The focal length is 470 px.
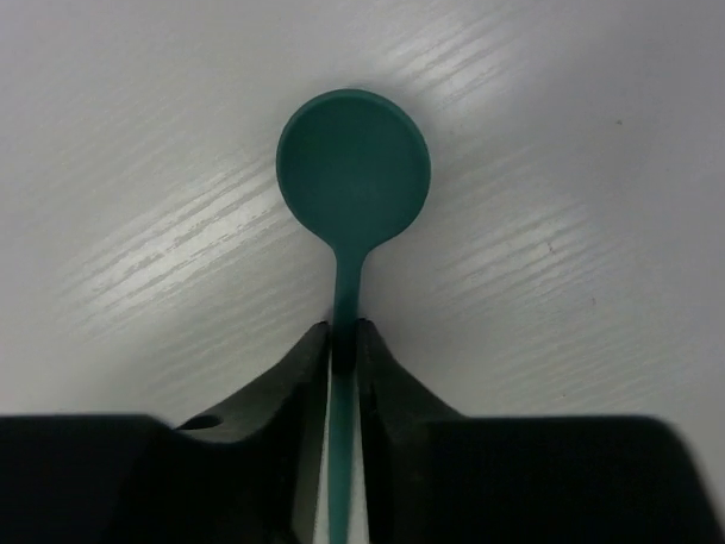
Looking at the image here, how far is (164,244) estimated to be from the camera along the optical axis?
0.480 ft

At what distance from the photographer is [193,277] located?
0.149 metres

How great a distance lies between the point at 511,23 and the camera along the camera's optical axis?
0.125 m

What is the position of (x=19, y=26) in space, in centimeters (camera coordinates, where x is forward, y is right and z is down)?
(13.0, -9.7, -6.9)

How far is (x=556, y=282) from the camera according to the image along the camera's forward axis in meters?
0.145

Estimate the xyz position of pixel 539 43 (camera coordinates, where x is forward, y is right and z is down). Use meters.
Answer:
(0.126, 0.048, -0.062)

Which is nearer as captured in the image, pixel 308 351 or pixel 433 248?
pixel 308 351

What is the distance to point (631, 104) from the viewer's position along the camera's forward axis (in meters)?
0.130

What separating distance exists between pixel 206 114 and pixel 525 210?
0.097 metres

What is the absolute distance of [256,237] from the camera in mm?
144

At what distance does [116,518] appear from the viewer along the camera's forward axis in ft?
0.119

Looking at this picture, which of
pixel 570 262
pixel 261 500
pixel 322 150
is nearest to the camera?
pixel 261 500

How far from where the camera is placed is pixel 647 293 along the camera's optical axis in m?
0.145

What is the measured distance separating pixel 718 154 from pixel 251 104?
13.3cm

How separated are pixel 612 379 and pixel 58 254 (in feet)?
0.602

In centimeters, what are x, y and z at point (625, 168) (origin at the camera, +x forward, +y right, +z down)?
(13.4, 7.5, -3.0)

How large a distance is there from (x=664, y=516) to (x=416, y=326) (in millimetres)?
120

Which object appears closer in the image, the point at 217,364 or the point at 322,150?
the point at 322,150

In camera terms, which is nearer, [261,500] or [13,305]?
[261,500]

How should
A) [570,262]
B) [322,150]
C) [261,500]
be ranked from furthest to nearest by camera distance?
1. [570,262]
2. [322,150]
3. [261,500]

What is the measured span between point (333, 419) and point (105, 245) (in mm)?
90

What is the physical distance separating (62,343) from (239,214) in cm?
7.8

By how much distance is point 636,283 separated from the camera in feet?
0.472
